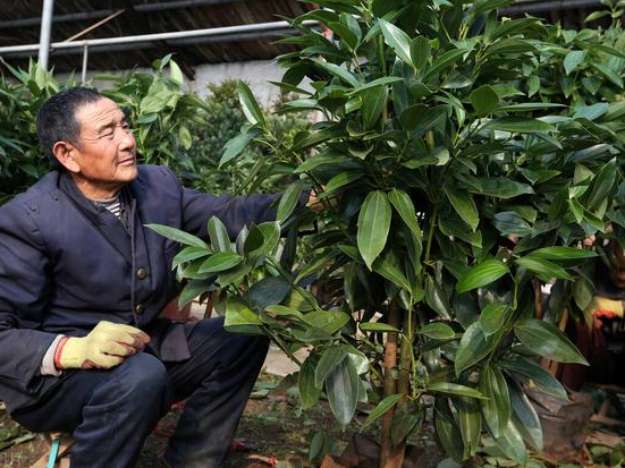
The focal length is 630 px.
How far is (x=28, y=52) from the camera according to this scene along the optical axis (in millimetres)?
6199

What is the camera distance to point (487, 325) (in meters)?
1.12

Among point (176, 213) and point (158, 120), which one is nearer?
point (176, 213)

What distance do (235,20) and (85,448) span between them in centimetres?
484

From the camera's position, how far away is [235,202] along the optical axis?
1850mm

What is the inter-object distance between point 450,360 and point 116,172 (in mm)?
1017

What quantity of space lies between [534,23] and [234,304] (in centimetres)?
85

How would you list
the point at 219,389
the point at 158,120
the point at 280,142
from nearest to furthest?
1. the point at 280,142
2. the point at 219,389
3. the point at 158,120

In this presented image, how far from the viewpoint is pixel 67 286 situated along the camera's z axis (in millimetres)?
1683

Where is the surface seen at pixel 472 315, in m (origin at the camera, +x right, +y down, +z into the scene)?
(0.34, 0.18, 1.35)

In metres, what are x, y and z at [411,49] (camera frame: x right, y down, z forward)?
(0.18, -0.34, 1.15)

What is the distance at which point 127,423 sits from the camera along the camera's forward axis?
1.52 m

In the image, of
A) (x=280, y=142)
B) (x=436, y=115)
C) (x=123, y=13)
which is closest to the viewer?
(x=436, y=115)

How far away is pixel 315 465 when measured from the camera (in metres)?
1.88

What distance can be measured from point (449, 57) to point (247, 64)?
5.89m

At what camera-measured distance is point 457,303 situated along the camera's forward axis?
53.6 inches

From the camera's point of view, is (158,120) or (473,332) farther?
(158,120)

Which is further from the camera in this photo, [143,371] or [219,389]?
[219,389]

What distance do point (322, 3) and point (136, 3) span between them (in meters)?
5.30

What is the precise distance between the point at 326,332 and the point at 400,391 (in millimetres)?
307

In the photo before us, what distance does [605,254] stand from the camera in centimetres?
190

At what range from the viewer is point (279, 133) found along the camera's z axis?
1.51 metres

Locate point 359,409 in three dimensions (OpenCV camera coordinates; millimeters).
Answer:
(183, 690, 2470)
